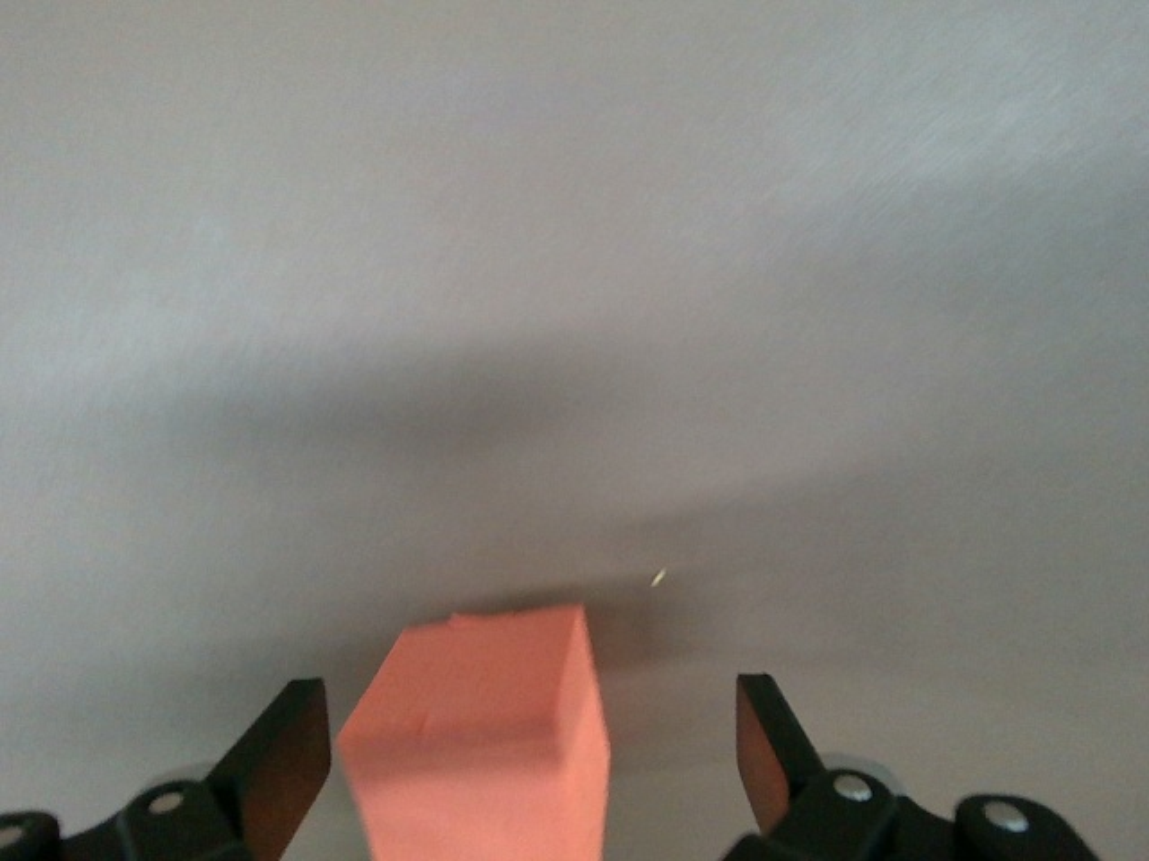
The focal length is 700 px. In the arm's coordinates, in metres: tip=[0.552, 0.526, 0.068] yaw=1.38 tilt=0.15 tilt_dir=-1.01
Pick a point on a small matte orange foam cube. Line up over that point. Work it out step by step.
Small matte orange foam cube: at (473, 745)
Where the gripper would land: (565, 571)
Error right in the image: about -0.015 m
Error up in the image: about -0.016 m
Image right, in the arm's axes = (cos(yaw), sin(yaw)) = (cos(1.38), sin(1.38)) = (0.190, 0.982)
Image up, in the arm's axes = (-sin(yaw), cos(yaw)) = (-0.982, 0.190)
Move = error right * image right + error up * image up = -0.015 * (0.190, 0.982) + (-0.016) * (-0.982, 0.190) = (0.013, -0.018) m
Goal = tip + move = (0.552, 0.526) + (0.013, -0.018) = (0.565, 0.508) m
Distance to move = sqrt(0.013^2 + (-0.018)^2) = 0.022 m
Lined up to begin with (within 0.02 m)? 0.022 >= 0.02, so no
